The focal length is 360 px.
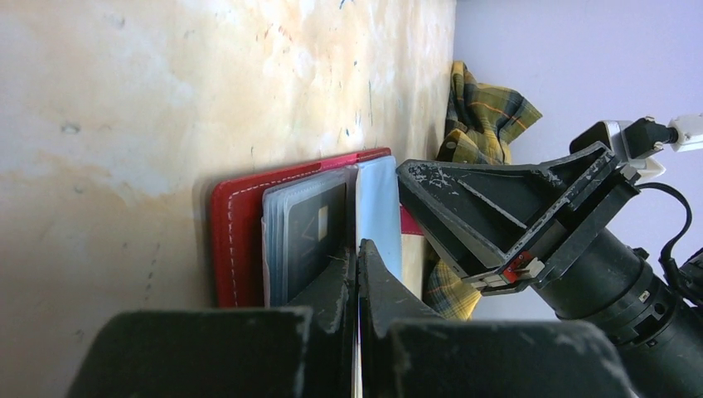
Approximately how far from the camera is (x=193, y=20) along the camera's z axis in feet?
0.27

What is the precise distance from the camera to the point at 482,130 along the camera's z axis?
52.2 cm

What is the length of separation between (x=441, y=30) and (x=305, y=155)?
1.254ft

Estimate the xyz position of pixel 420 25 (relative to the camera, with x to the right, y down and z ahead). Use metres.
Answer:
(0.057, -0.156, 0.320)

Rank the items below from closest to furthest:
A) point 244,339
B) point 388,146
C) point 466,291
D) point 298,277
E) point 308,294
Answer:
point 244,339, point 308,294, point 298,277, point 388,146, point 466,291

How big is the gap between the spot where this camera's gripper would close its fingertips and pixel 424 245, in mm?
263

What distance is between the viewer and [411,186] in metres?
0.21

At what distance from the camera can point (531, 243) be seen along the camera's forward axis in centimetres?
19.8

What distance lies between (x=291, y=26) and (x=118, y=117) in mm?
73

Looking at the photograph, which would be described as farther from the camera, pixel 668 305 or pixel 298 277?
pixel 668 305

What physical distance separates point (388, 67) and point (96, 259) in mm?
205

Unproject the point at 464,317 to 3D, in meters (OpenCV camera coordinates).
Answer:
(0.119, 0.131, 0.397)

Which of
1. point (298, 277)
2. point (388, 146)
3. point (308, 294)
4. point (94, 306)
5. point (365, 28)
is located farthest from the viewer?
point (388, 146)

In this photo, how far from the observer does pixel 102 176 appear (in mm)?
64

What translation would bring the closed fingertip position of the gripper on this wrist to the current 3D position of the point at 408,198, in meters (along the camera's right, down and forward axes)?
(0.032, -0.020, 0.078)

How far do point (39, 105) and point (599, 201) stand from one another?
0.24m

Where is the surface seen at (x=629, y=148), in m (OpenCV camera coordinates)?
(0.181, -0.033, 0.235)

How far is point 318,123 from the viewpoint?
5.65 inches

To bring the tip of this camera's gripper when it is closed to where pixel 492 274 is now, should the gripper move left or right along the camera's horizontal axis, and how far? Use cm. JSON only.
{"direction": "right", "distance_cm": 7.7}

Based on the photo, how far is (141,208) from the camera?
0.07 metres

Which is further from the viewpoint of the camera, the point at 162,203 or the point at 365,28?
the point at 365,28

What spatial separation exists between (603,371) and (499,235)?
0.592 feet

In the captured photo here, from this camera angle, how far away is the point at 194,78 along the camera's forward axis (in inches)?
3.25

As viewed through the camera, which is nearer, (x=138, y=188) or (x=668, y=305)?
(x=138, y=188)

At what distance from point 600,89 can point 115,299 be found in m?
0.68

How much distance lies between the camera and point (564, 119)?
56.9 cm

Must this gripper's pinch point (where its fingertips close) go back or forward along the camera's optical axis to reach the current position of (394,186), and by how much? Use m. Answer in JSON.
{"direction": "forward", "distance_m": 0.061}
